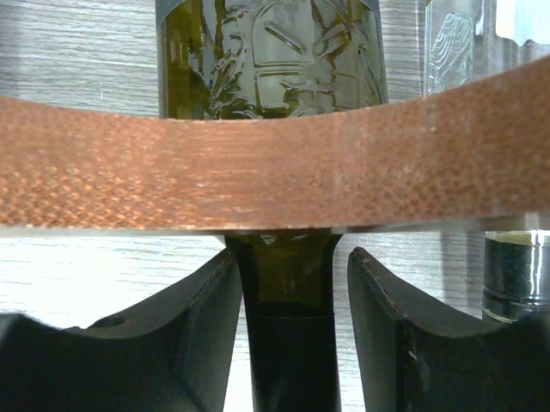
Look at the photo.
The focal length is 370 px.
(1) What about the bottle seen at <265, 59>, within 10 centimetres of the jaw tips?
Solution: yes
